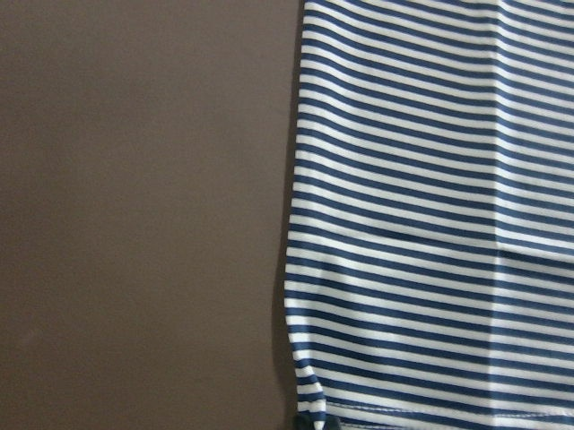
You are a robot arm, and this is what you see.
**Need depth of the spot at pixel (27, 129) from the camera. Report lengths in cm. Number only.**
16.3

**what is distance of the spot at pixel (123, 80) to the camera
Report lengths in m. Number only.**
0.169

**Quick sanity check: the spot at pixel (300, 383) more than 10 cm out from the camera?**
Yes.

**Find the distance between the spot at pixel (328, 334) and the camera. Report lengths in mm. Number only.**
169

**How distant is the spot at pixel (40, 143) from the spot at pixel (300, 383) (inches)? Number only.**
5.5

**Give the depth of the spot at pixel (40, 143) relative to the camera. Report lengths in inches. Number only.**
6.4

